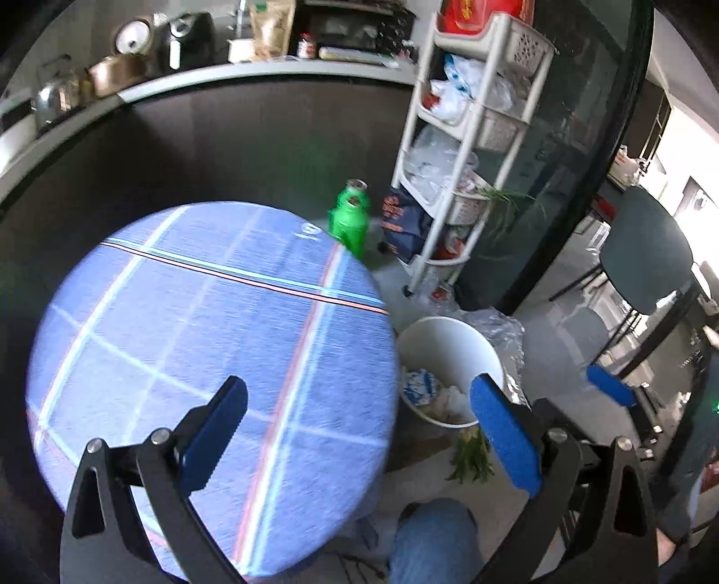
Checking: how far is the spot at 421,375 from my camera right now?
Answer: 50.6 centimeters
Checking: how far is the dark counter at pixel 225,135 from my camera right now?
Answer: 82.3 centimeters
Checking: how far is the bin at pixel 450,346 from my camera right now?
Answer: 49.6 centimeters
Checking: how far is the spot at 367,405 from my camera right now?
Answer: 25.5 centimeters
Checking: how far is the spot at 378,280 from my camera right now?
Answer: 114.6 centimeters
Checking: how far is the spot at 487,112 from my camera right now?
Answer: 54.0 centimeters
